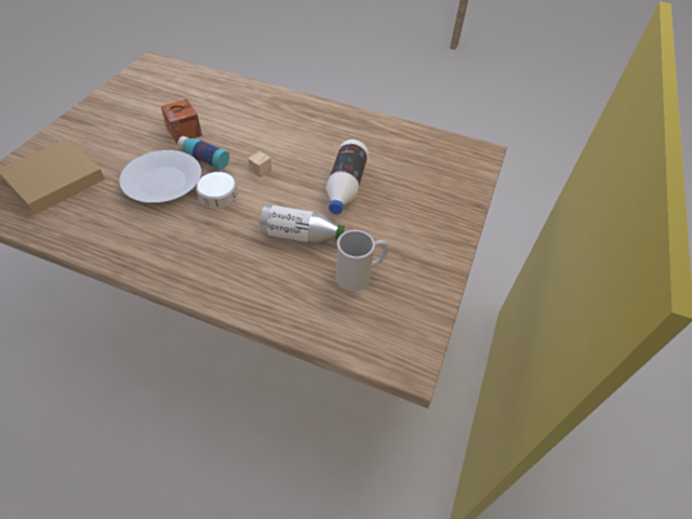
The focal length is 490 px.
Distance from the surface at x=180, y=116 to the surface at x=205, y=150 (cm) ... 12
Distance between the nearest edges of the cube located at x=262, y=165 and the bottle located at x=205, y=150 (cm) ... 5
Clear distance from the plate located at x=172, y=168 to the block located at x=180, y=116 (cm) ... 5
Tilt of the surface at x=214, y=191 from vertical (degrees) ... 87
